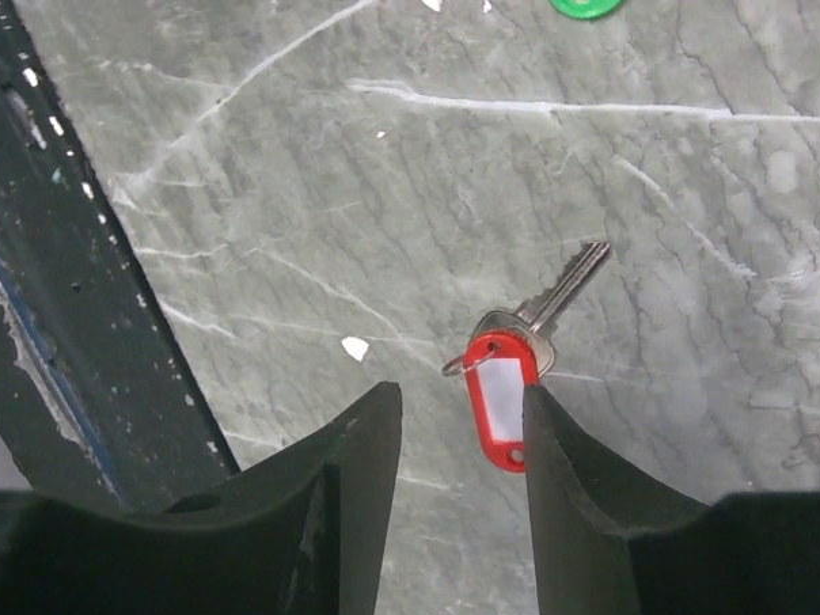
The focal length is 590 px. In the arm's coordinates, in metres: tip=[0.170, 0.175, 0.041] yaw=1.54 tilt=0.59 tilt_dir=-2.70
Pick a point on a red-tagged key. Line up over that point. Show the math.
Red-tagged key: at (501, 394)
Where the gripper would land: (491, 352)
Gap right in the picture: about 0.002 m
Gap up in the picture: about -0.015 m
Picture right, in the arm's axes = (cos(yaw), sin(yaw)) = (cos(1.54), sin(1.54)) = (0.031, 1.000)
Picture up, in the arm's axes = (-sin(yaw), cos(yaw)) = (-1.000, 0.031)
Move = gap right * picture right + gap up * picture up = 0.002 * (0.031, 1.000) + (-0.015) * (-1.000, 0.031) = (0.015, 0.002) m
Target = tip + move = (0.170, 0.175) + (0.015, 0.002) = (0.185, 0.177) m
Distance to move = sqrt(0.015^2 + 0.002^2) = 0.015 m
Lined up already (within 0.02 m)? 0.015 < 0.02, so yes
